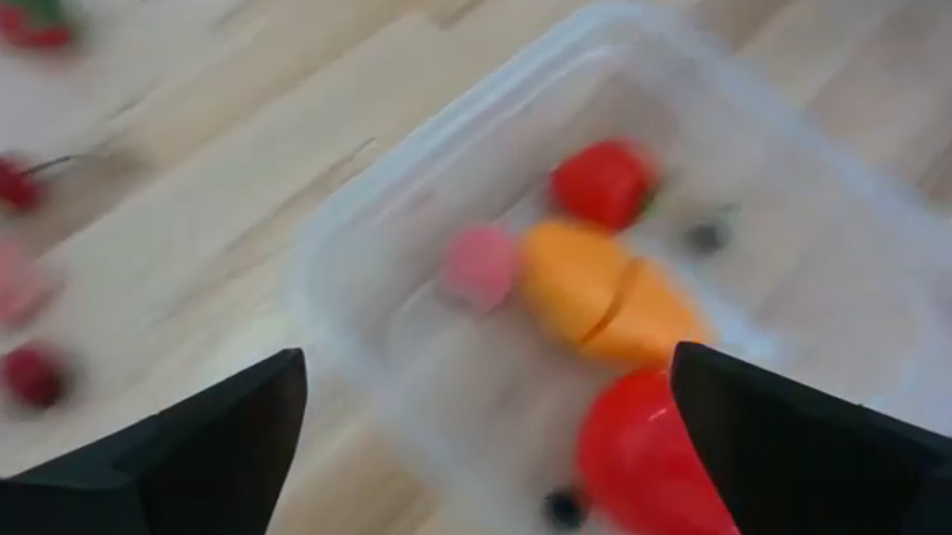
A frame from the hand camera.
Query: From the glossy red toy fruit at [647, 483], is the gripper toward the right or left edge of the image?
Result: left
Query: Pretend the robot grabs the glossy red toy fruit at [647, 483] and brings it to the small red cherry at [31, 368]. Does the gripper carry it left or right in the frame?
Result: left
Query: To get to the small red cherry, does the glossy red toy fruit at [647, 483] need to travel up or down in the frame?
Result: up
